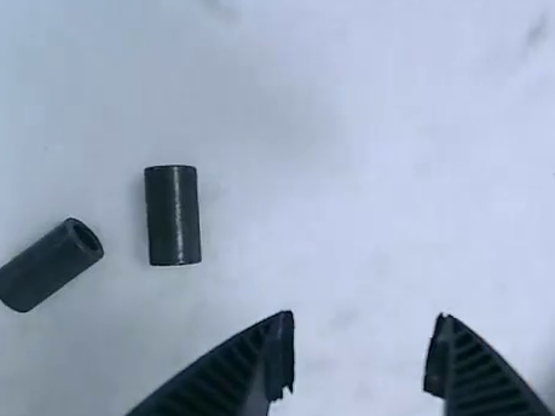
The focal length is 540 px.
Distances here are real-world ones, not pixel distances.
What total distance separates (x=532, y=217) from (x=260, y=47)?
0.119m

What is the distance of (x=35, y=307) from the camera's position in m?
0.205

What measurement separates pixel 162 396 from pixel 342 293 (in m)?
0.109

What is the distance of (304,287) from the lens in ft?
0.651

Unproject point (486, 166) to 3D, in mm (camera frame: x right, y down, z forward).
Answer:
(78, -16, 198)

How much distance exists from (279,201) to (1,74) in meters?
0.109

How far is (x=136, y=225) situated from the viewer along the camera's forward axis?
0.204 m

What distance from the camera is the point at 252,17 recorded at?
20.7cm

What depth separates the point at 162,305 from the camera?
0.661 feet

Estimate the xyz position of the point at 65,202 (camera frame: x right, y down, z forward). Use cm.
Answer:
(-7.6, -0.2, 20.5)

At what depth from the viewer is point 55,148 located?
0.677 feet

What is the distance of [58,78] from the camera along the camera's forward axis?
0.208 metres

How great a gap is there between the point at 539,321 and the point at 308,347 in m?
0.087

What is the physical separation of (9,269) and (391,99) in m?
0.146

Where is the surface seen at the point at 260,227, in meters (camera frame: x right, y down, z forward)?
(-0.006, 0.007, 0.201)

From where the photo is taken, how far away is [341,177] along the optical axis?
0.202 metres

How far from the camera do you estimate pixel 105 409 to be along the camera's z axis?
0.202m

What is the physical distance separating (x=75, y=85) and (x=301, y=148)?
8.4cm
